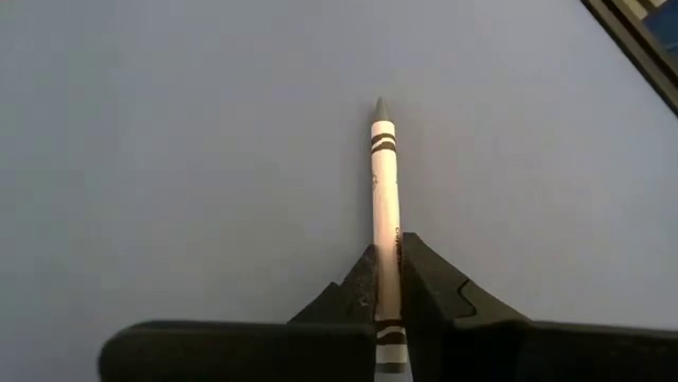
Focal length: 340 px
how far away is the grey crayon located at (x=384, y=181) from the camera in this shot
The estimated depth of the grey crayon located at (x=384, y=181) from the camera is 10.2 cm.
How far is the grey crayon located at (x=384, y=181) located from the surface at (x=46, y=24)?
Measured point to point, the grey crayon located at (x=384, y=181) and the surface at (x=46, y=24) are 11.9 cm apart.
Which lies at the greater depth: the surface at (x=346, y=174) or the surface at (x=428, y=28)?
Ranking the surface at (x=346, y=174) and the surface at (x=428, y=28) by depth, the farther comes out as the surface at (x=428, y=28).
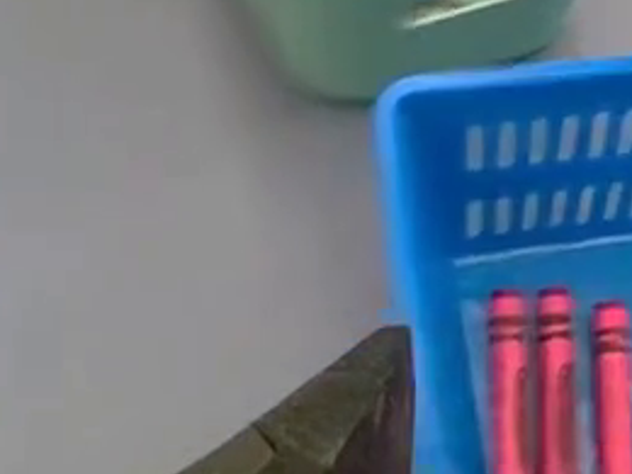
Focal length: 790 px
how far away is the teal tray located at (x=499, y=10) from the camera in this shot
The estimated depth of the teal tray located at (x=499, y=10) from the camera is 19.6 cm.
How far is the teal tray located at (x=499, y=10) located from the surface at (x=616, y=35)?
Measured point to point, the teal tray located at (x=499, y=10) and the surface at (x=616, y=35) are 5.7 cm apart.
Which lies at the greater depth: the surface at (x=577, y=44) or the surface at (x=604, y=365)?
Ranking the surface at (x=577, y=44) and the surface at (x=604, y=365) by depth, the farther comes out as the surface at (x=577, y=44).
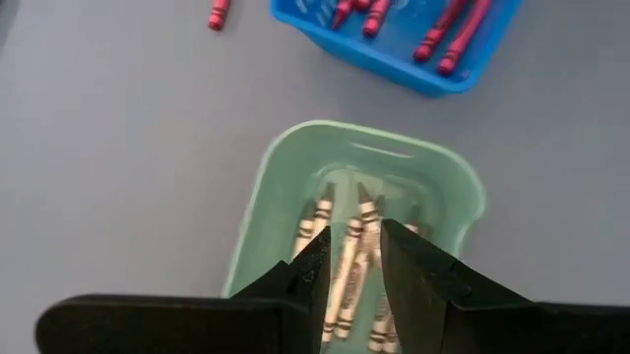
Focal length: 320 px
how far away is the teal tray located at (x=285, y=177) from the camera in this shot
The estimated depth of the teal tray located at (x=285, y=177) from the camera is 17.7 cm.
How far is the teal tray located at (x=285, y=177) located from the surface at (x=541, y=157)?
Measured point to point, the teal tray located at (x=285, y=177) and the surface at (x=541, y=157) are 15.0 cm apart.
Which lies at the greater depth: the surface at (x=541, y=157) or the surface at (x=283, y=77)?
Ranking the surface at (x=541, y=157) and the surface at (x=283, y=77) by depth, the farther comes out as the surface at (x=283, y=77).
